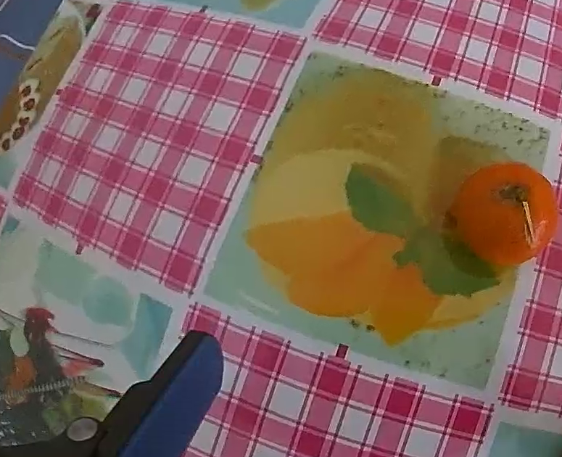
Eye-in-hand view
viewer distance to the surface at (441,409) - 145 millimetres
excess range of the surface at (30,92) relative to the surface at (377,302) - 59 millimetres
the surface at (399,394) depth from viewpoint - 149 millimetres
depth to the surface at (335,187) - 172 millimetres
